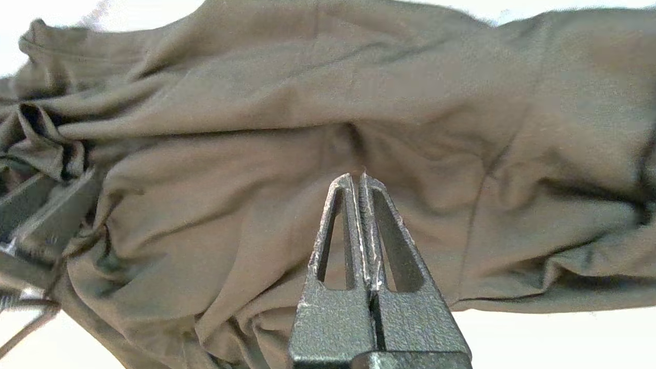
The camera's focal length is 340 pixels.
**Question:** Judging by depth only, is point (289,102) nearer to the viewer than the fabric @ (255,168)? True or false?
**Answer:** true

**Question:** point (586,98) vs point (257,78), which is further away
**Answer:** point (257,78)

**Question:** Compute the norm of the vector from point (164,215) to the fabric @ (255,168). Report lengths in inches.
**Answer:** 3.8 inches

